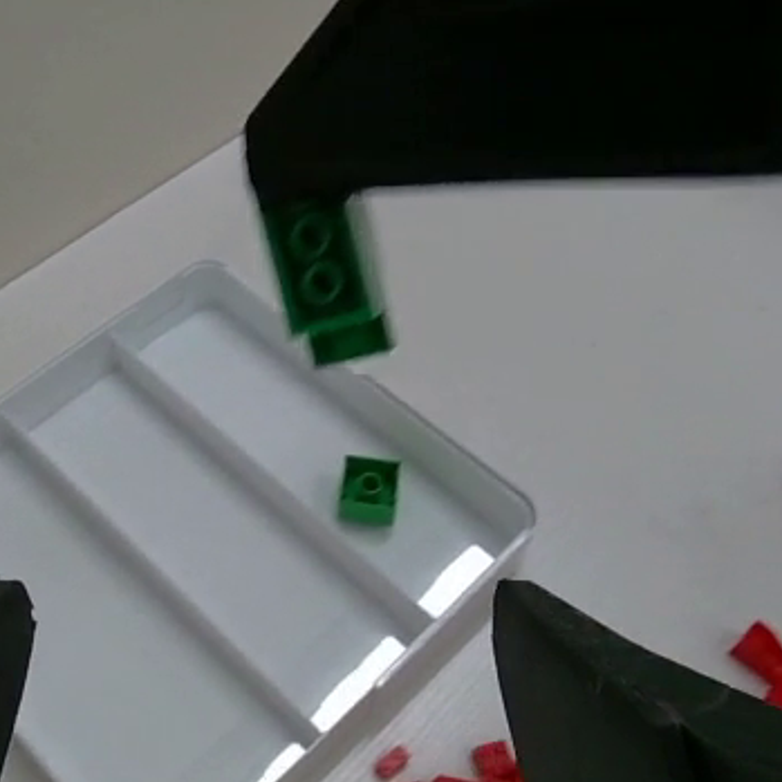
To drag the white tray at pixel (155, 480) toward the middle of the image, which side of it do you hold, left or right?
Right
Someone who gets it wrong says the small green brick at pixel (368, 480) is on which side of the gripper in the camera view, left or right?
Left
